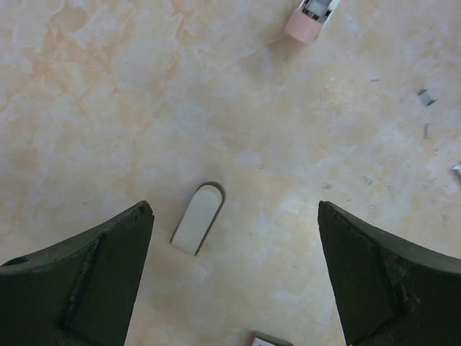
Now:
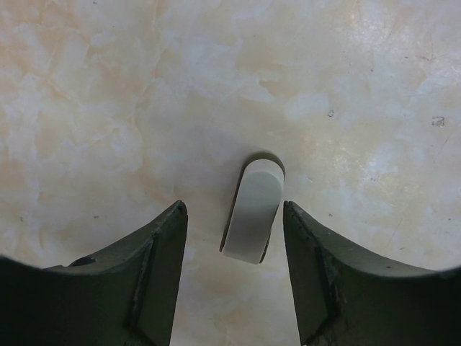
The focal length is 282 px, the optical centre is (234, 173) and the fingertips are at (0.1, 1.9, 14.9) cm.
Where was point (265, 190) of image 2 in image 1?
[207, 207]
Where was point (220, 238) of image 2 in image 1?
[170, 235]
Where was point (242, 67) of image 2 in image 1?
[211, 125]
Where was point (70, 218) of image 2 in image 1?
[64, 200]
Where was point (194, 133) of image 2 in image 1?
[170, 160]
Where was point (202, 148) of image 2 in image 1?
[174, 171]
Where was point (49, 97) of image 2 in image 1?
[76, 112]
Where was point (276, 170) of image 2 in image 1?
[217, 195]
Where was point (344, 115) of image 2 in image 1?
[270, 170]
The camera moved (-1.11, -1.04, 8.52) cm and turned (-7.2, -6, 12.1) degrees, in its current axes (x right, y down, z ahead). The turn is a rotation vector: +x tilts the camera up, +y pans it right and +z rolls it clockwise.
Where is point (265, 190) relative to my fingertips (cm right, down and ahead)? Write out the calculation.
Match in image 1: (207, 207)
Lens distortion: small
Without the rotation = (207, 207) rotated by (7.2, 6, -12.1) degrees = (240, 173)
Shift in x = 240 - 265 = -25 px
Pixels from centre = 240 - 234 = 6 px
Depth = (focal length * move right - pixels from centre * move ahead) / shift = (282 * (-1.11) - 6 * 8.52) / (-25) = (-313.02 - 51.12) / (-25) = -364.14 / (-25) = 14.6 cm
Right of the camera = (x - centre x) * depth / focal length = (265 - 234) * 14.6 / 282 = 1.6 cm
Down from the camera = (y - centre y) * depth / focal length = (190 - 173) * 14.6 / 282 = 0.9 cm
Offset = (right, down, depth) - fingertips = (1.6, 0.9, 14.6) - (0.1, 1.9, 14.9) = (1.5, -1.0, -0.3) cm
Is that point where the fingertips would close? maybe
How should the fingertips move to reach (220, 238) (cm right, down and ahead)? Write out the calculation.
Match in image 1: (170, 235)
Lens distortion: small
Without the rotation = (170, 235) rotated by (7.2, 6, -12.1) degrees = (211, 207)
Shift in y = 207 - 238 = -31 px
Pixels from centre = 207 - 173 = 34 px
Depth = (focal length * move down - pixels from centre * move ahead) / shift = (282 * (-1.04) - 34 * 8.52) / (-31) = (-293.28 - 289.68) / (-31) = -582.96 / (-31) = 18.8 cm
Right of the camera = (x - centre x) * depth / focal length = (220 - 234) * 18.8 / 282 = -0.9 cm
Down from the camera = (y - centre y) * depth / focal length = (238 - 173) * 18.8 / 282 = 4.3 cm
Offset = (right, down, depth) - fingertips = (-0.9, 4.3, 18.8) - (0.1, 1.9, 14.9) = (-1.0, 2.4, 3.9) cm
Is that point where the fingertips would close? no
